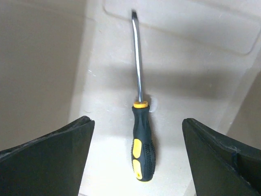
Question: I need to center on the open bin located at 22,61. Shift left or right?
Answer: left

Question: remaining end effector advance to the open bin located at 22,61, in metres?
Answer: 0.090

